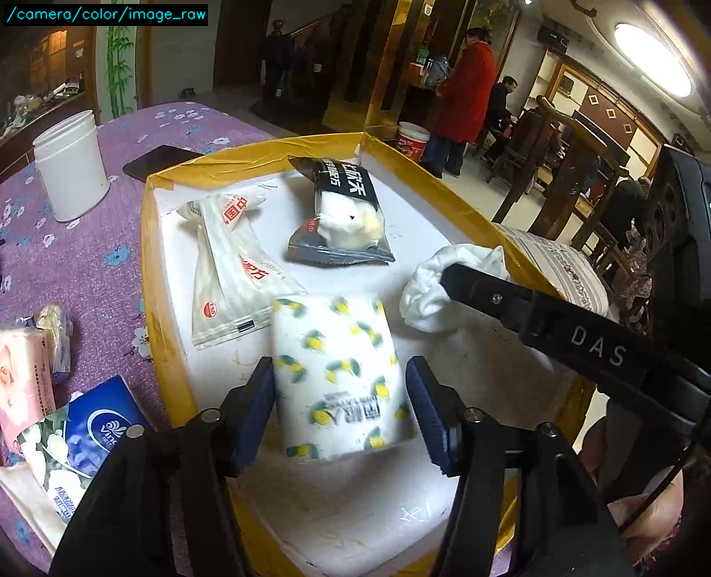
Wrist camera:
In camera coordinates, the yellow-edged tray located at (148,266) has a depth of 5.0 inches.
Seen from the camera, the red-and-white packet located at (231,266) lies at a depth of 5.6 inches.
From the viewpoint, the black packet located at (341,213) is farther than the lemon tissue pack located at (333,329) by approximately 2.6 inches.
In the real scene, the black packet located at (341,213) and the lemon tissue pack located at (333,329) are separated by 3.8 inches, point to point.
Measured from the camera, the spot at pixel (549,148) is 74.6 inches away.
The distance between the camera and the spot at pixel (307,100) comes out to 95.6 inches.
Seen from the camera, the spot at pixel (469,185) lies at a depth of 91.8 inches.
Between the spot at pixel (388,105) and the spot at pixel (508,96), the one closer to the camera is the spot at pixel (388,105).
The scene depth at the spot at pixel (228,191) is 9.2 inches.
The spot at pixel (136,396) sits 4.5 inches from the camera.
